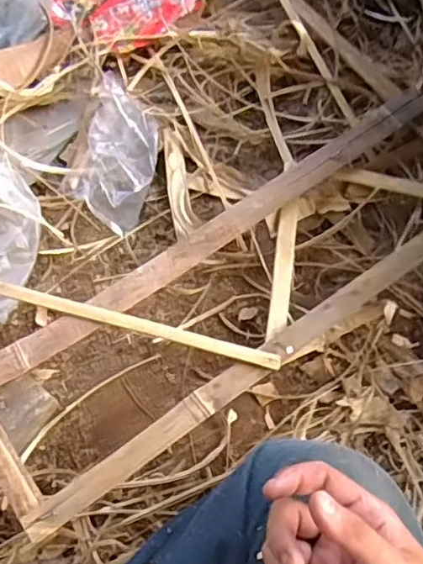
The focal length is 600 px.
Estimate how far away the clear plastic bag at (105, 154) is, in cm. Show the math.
Edges: (106, 72), (123, 236)
Actual span ~ 15.1 cm
Apparent span = sqrt((123 - 106)**2 + (236 - 72)**2) = 165 px
Distance = focal length * actual span / apparent span = 600 * 15.1 / 165 = 54.9 cm
